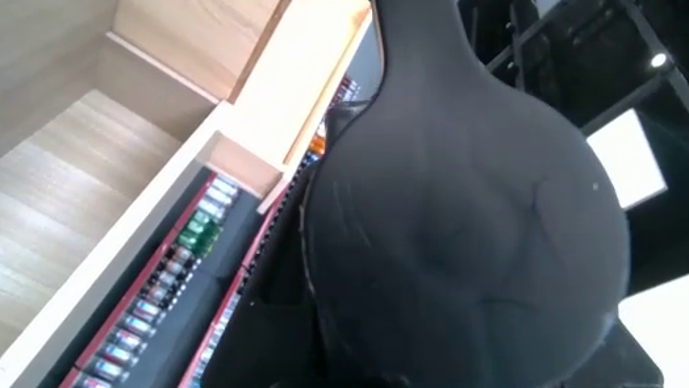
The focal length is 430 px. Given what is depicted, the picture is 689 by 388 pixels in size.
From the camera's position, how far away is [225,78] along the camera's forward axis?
32.25 inches

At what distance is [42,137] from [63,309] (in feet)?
1.415

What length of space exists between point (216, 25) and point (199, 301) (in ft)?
1.544

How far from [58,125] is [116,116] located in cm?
10.4

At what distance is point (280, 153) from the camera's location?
929 millimetres

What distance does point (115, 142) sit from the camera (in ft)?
2.679

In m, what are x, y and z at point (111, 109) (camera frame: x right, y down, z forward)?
(-0.458, -0.166, 0.852)

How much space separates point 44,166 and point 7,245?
0.502 ft

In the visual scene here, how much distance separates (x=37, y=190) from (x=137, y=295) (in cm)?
24.8

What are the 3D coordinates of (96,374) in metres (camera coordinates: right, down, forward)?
(-0.318, 0.232, 0.556)

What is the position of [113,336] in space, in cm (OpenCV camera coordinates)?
(-31.2, 19.3, 58.7)

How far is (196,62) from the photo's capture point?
811 mm

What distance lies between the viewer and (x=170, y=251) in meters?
0.694

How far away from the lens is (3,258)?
23.98 inches

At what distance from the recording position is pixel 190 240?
0.724m

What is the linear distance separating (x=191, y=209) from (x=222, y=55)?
11.27 inches

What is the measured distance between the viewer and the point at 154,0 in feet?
2.468

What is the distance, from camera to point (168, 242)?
27.47 inches
